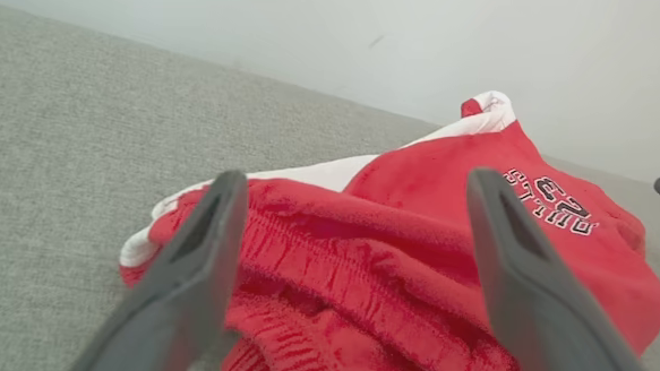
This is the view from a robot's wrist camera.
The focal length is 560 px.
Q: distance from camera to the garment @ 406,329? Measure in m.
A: 0.165 m or so.
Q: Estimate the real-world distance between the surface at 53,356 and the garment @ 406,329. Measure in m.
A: About 0.104 m, straight-line.
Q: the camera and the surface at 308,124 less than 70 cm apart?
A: Yes
